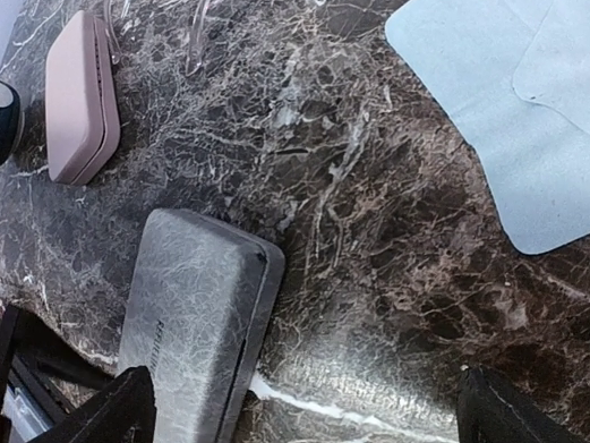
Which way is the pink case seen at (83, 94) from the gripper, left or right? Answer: left
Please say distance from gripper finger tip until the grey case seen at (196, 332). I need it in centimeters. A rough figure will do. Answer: 8
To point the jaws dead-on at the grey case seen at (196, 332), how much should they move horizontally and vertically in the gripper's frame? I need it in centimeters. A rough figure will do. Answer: left: 5, down: 3
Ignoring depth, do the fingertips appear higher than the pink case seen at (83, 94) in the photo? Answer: no
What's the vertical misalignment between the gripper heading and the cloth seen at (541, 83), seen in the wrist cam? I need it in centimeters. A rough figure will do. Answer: up: 7
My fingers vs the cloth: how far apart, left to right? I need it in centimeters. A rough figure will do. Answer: right: 9
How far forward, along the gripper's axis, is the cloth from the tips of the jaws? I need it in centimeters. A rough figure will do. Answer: 7
